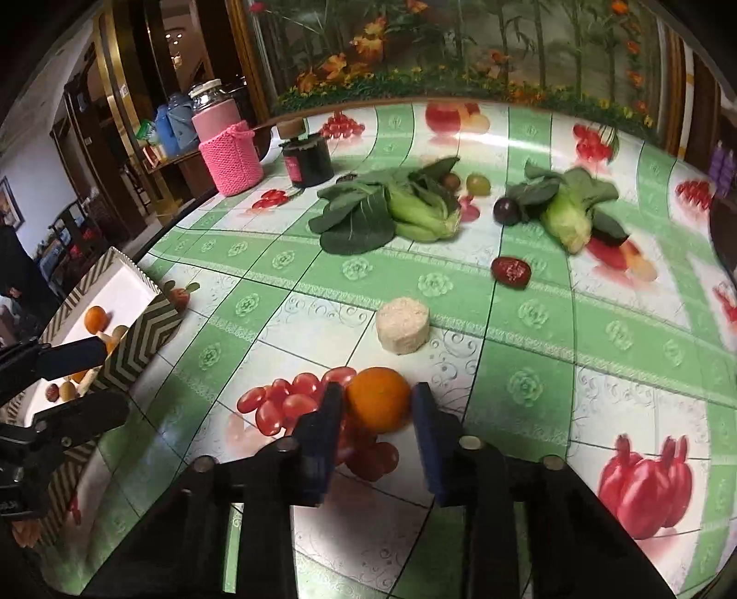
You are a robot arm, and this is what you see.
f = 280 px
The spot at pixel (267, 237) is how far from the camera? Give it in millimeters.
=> around 255 millimeters
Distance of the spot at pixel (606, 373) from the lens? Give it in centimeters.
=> around 12 centimeters
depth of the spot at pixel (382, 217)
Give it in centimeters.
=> around 20 centimeters
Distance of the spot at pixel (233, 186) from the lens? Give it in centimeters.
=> around 34 centimeters
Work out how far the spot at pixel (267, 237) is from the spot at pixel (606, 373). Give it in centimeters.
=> around 30 centimeters
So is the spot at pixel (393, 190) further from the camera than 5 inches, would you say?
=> yes
